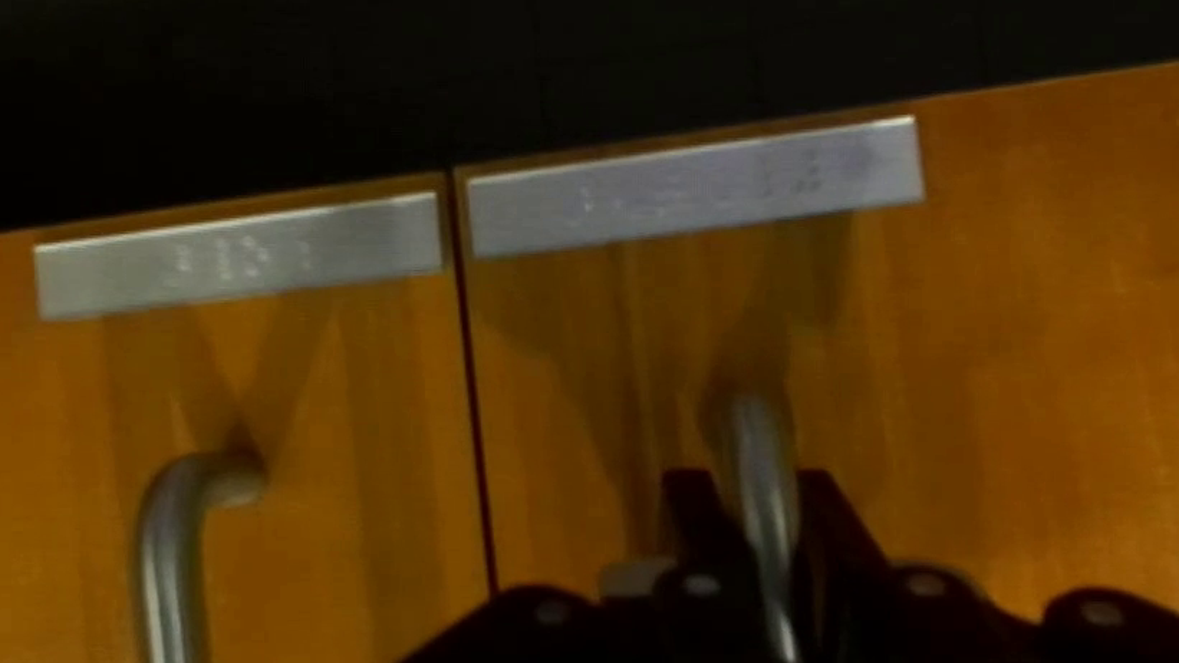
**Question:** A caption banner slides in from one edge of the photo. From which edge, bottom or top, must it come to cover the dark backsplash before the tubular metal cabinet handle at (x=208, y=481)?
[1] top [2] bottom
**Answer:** [1] top

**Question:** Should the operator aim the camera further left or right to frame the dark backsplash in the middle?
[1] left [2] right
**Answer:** [1] left

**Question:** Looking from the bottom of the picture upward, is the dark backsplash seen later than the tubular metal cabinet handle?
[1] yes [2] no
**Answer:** [1] yes

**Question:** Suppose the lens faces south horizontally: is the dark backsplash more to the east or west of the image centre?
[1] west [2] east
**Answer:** [2] east

